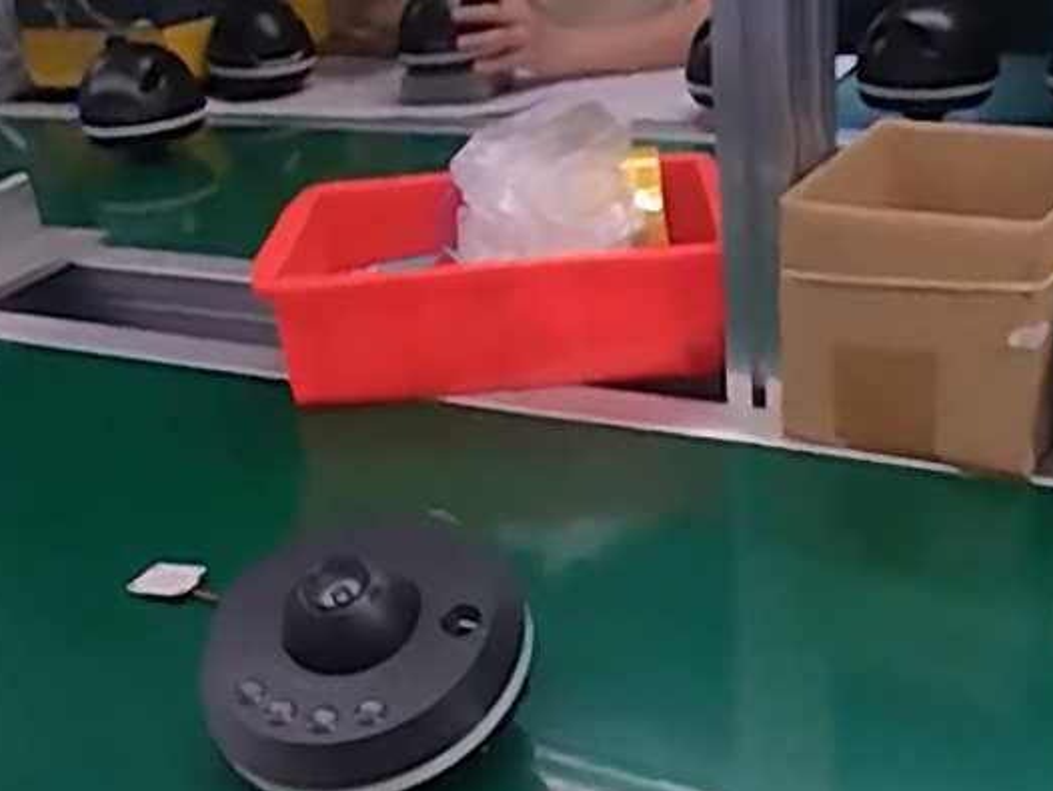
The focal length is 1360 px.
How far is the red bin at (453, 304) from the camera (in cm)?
91.3
